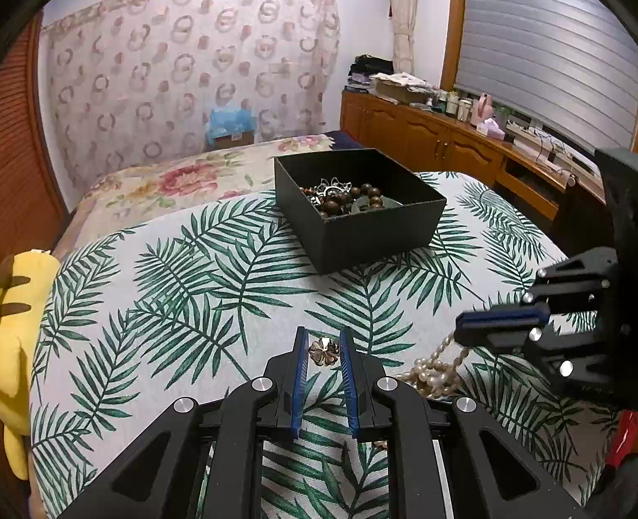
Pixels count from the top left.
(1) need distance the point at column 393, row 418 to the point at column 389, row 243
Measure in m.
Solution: 0.174 m
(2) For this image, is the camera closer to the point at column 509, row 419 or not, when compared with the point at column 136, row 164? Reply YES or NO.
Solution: YES
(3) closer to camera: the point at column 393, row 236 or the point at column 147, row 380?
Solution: the point at column 147, row 380
